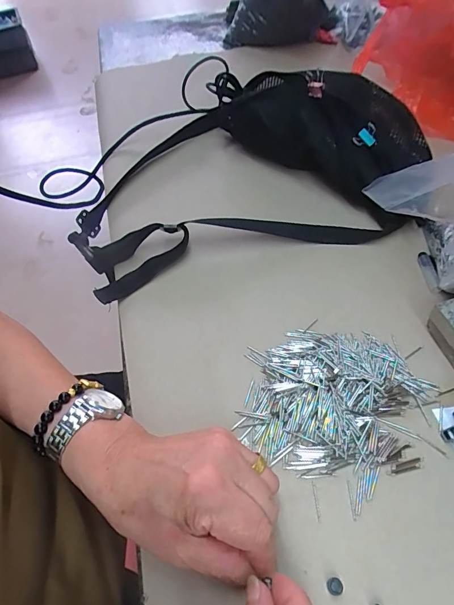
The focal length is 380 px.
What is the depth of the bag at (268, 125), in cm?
43.4
